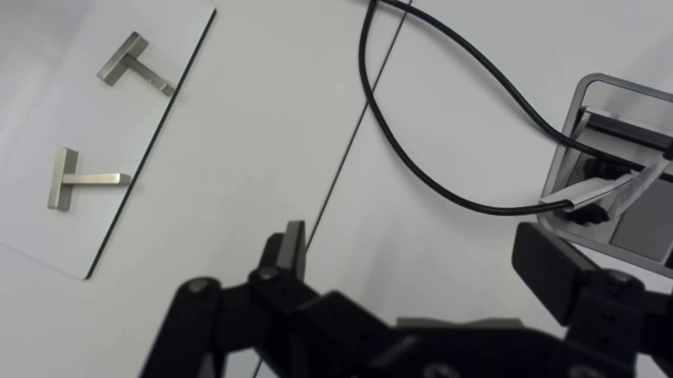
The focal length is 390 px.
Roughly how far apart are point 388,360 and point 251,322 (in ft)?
0.172

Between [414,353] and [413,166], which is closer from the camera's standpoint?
[414,353]

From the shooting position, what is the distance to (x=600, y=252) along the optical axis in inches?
12.98

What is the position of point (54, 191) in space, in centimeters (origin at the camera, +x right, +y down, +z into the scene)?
(-27.3, 0.2, 37.4)

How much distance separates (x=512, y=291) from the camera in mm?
330

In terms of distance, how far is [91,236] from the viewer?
1.219ft

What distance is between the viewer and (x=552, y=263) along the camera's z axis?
0.135 m

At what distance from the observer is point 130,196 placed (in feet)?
1.246

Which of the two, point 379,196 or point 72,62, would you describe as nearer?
point 379,196

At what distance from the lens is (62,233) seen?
0.375m

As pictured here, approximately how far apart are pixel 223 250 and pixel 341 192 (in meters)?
0.123

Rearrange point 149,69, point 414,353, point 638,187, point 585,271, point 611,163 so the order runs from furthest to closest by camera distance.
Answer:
point 149,69 > point 611,163 > point 638,187 > point 585,271 > point 414,353

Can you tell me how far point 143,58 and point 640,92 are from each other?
0.489 m

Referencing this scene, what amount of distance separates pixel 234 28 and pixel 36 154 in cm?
24.1

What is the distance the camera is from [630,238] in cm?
33.2

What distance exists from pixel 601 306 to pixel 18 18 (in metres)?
0.583

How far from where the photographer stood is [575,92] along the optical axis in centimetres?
35.9

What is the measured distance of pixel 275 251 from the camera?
0.138 metres

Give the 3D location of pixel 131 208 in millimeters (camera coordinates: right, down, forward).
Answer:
(-200, 19, 377)

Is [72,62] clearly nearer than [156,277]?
No

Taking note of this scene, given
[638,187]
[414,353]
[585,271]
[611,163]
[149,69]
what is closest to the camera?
[414,353]

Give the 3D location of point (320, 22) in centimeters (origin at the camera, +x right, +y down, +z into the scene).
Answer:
(-1.6, -17.4, 40.3)

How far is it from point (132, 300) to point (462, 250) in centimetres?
30.5
